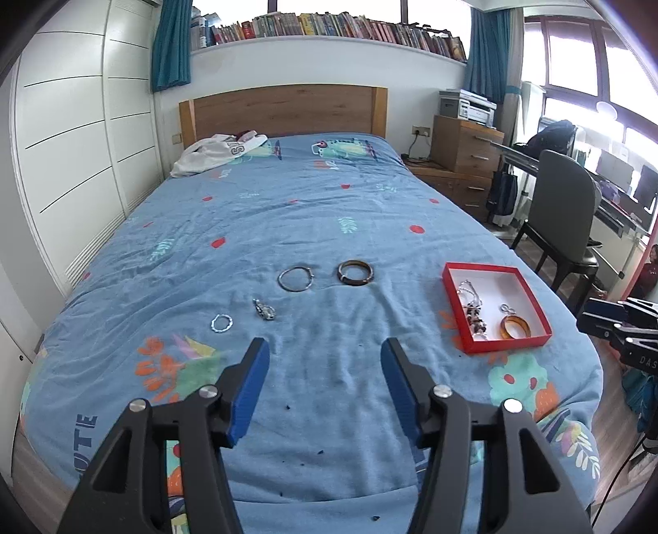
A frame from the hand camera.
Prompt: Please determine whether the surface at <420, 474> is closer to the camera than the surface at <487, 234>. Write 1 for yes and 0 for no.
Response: 1

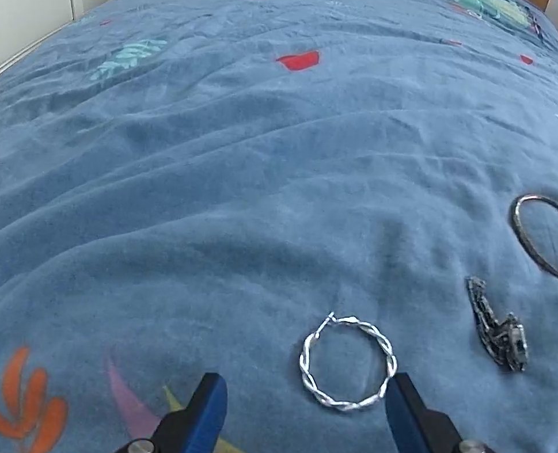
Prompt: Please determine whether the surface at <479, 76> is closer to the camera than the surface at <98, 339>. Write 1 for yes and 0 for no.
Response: 0

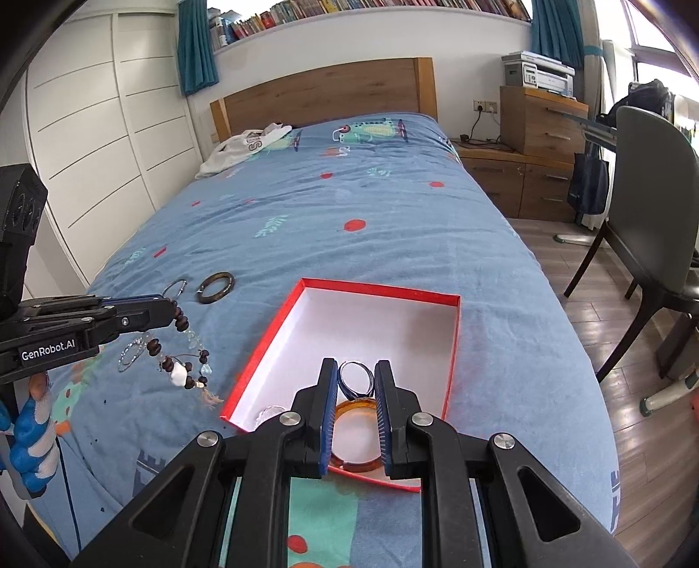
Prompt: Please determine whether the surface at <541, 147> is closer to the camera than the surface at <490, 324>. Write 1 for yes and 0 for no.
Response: 0

